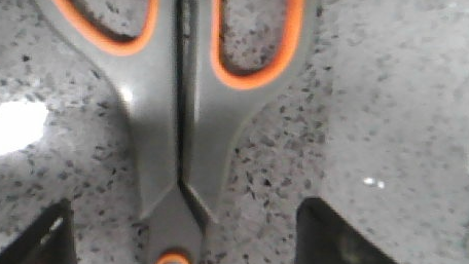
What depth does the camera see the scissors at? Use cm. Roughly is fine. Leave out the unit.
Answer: 14
